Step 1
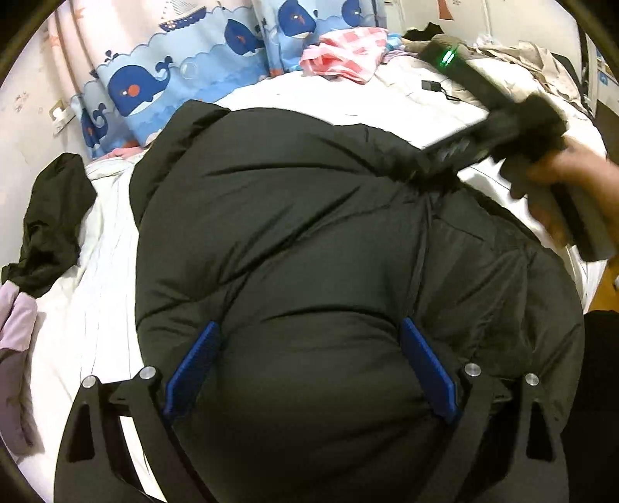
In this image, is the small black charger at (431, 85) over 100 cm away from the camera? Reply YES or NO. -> NO
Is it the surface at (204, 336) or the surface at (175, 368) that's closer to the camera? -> That's the surface at (175, 368).
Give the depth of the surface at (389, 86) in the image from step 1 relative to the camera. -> It's roughly 55.1 cm from the lens.
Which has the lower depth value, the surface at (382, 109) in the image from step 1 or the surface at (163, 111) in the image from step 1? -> I'd say the surface at (382, 109) in the image from step 1.
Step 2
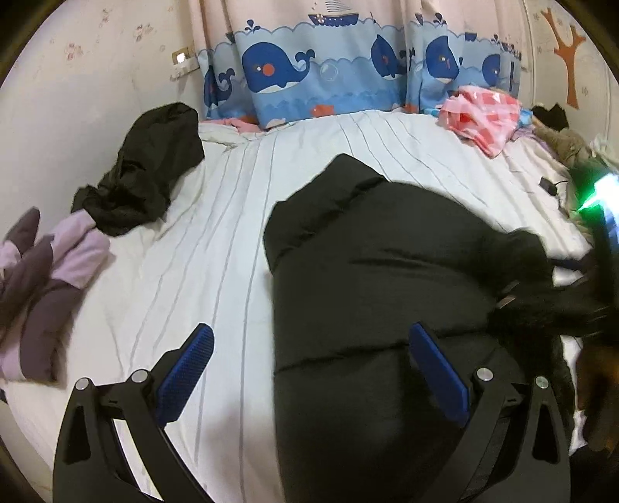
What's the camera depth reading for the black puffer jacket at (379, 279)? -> That's 15.2 cm.
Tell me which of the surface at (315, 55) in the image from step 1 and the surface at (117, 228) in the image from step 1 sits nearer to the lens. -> the surface at (117, 228) in the image from step 1
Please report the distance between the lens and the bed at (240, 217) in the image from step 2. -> That's 51.8 cm.
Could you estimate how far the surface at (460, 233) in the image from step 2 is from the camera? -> It's about 15.8 cm away.
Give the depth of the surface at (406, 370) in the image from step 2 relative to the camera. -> 11.0 cm.
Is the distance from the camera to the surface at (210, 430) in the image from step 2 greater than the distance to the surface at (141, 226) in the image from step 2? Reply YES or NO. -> NO
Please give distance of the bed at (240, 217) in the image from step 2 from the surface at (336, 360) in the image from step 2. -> It's about 44.9 cm.
